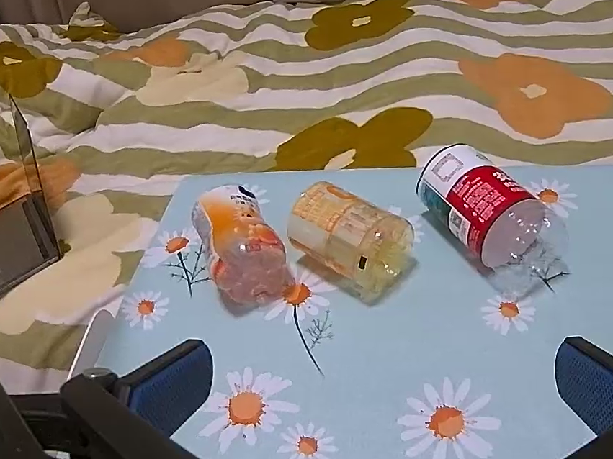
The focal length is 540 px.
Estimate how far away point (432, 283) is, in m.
0.40
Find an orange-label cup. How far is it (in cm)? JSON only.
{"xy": [243, 242], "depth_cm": 36.9}
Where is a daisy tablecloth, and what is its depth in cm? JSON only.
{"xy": [467, 371], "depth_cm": 34.4}
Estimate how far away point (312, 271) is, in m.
0.42
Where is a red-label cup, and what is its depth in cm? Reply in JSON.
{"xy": [492, 213], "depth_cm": 37.8}
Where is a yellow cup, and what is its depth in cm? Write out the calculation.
Location: (350, 238)
Endpoints: (297, 200), (404, 273)
Size in pixels = √((404 - 297)² + (273 - 200)²) = 130 px
Real size ≈ 9.8 cm
Distance from the camera = focal length × real size / size in pixels = 540 × 9.8 / 130 = 40.7 cm
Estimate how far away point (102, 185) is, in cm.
84.1
